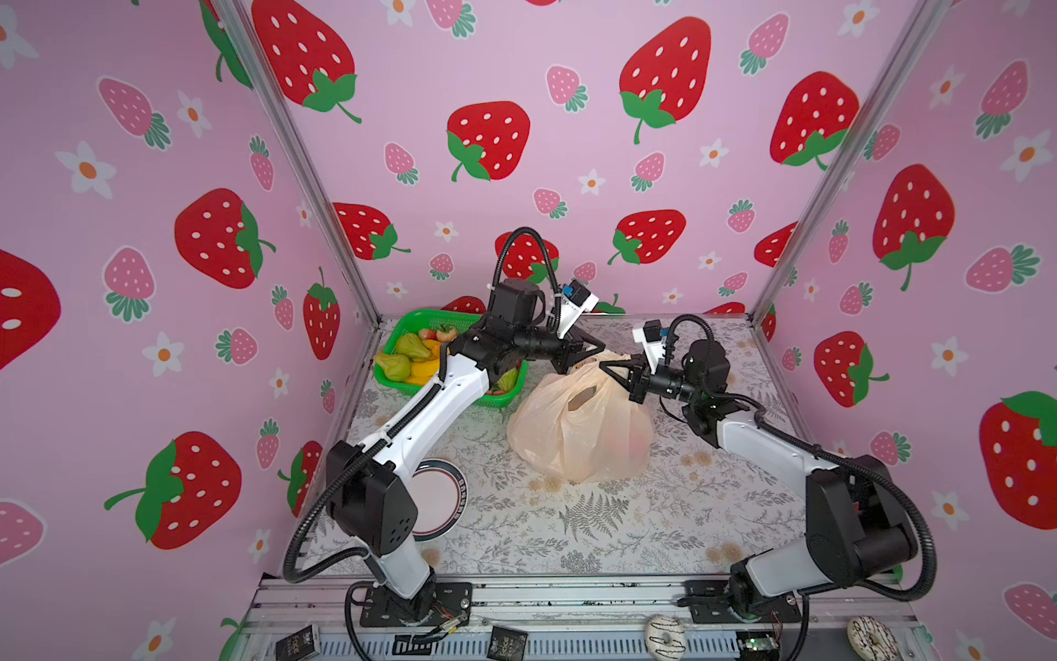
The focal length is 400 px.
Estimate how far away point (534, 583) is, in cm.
78.7
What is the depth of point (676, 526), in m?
0.847
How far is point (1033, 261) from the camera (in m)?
0.554
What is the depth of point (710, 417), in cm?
65.3
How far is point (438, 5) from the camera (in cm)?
71.3
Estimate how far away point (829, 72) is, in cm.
79.1
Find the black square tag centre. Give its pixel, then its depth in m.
(506, 644), 0.696 m
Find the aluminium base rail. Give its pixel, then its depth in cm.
(517, 618), 74.3 cm
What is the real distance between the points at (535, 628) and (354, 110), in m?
1.081
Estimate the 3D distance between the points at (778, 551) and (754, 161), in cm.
81.7
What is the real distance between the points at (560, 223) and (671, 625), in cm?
89.2
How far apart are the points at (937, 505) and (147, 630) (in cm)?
124.8
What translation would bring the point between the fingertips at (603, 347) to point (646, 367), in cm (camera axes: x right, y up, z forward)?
7.9, -3.7, -0.2
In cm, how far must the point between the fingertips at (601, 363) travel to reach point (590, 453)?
18.5
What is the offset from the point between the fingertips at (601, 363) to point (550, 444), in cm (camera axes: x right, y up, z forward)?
-10.0, -16.6, 2.4
